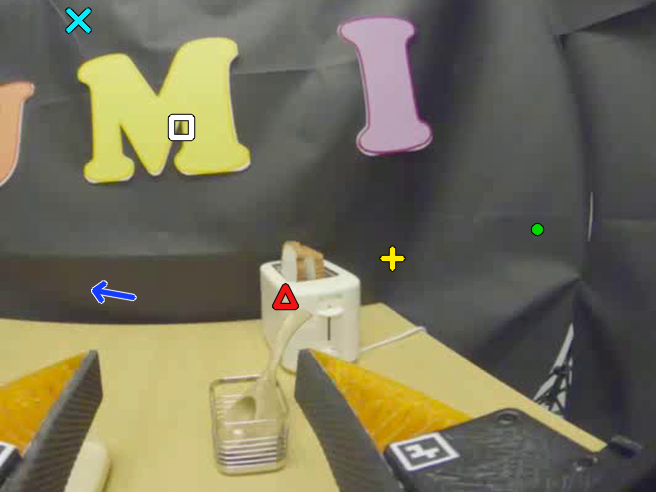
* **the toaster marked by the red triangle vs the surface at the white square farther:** surface at the white square
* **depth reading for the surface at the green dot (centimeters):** 79.7
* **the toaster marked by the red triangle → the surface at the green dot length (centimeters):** 57.7
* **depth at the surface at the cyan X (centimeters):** 65.7
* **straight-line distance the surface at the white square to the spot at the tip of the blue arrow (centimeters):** 43.0
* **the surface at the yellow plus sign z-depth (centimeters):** 85.0
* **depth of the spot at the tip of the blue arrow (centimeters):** 74.5
